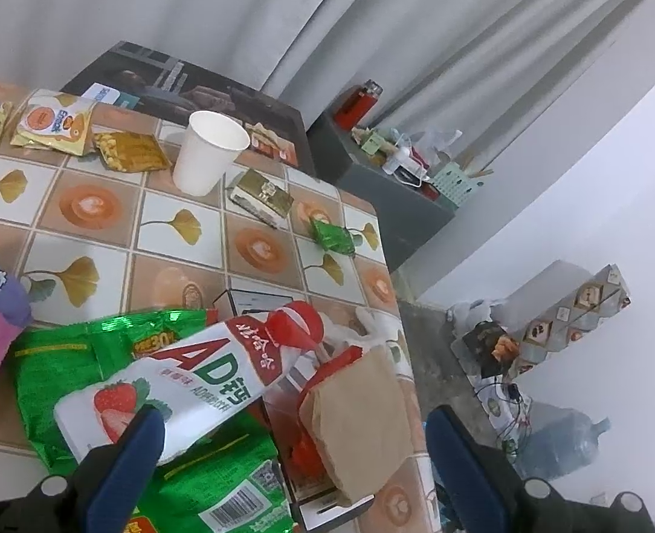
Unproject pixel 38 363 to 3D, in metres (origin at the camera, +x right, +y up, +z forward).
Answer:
(-0.193, -0.059, 0.188)

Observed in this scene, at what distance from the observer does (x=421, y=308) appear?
1.60m

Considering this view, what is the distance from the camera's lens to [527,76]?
4.102ft

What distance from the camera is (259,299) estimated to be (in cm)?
33.1

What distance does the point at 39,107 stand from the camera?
31.7 centimetres

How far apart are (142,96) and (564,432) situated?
1806mm

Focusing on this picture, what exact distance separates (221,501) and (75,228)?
0.883ft

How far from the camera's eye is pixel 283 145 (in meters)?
0.77

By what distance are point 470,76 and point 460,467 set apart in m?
1.51

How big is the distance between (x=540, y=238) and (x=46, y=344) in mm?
1699

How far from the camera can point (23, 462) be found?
0.15m

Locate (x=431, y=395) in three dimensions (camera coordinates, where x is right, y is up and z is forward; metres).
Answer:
(0.388, -0.458, 1.260)

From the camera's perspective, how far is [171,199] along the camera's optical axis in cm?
38.8

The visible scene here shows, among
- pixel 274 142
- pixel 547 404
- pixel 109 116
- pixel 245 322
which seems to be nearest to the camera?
pixel 245 322

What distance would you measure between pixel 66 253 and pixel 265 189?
25.6cm

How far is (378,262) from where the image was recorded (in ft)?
1.91

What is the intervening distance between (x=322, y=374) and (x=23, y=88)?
0.54 m

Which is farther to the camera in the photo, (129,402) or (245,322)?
(245,322)

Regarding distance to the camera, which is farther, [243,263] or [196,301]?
[243,263]

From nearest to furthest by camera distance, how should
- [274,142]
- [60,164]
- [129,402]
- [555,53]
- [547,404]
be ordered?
1. [129,402]
2. [60,164]
3. [274,142]
4. [555,53]
5. [547,404]

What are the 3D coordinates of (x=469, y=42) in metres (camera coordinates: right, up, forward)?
(0.543, 0.849, 1.135)

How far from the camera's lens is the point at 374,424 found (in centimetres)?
27.1

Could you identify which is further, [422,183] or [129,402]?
[422,183]
